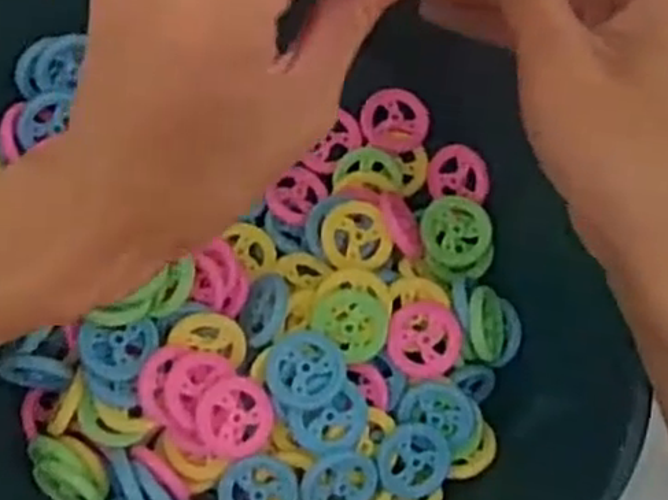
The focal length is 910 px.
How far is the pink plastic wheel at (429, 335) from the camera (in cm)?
35.8
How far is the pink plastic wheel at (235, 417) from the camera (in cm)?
33.9
